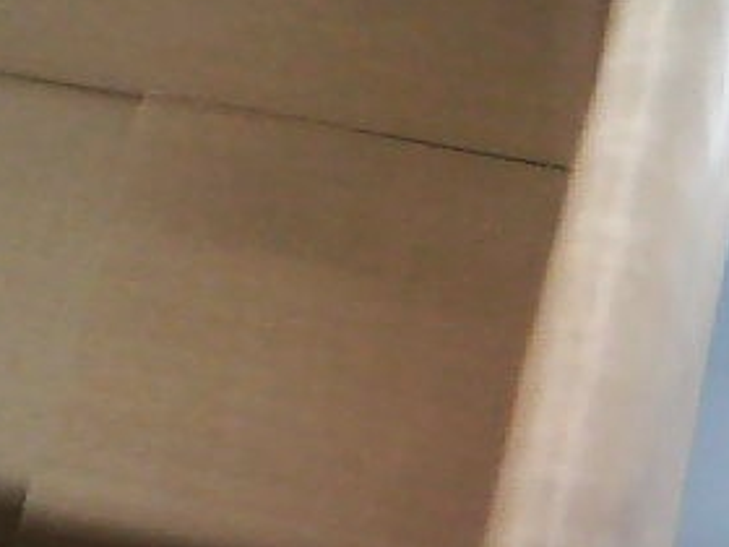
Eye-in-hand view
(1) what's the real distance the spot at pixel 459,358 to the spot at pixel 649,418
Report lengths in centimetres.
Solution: Approx. 22.4cm
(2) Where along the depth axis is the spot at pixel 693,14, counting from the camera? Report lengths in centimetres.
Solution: Approx. 11.3cm
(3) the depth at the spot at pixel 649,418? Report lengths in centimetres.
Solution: Approx. 10.2cm
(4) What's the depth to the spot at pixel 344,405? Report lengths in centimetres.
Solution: Approx. 32.5cm
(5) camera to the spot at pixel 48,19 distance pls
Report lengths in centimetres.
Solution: Approx. 32.6cm
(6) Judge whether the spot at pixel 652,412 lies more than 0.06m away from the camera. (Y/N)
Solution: Y
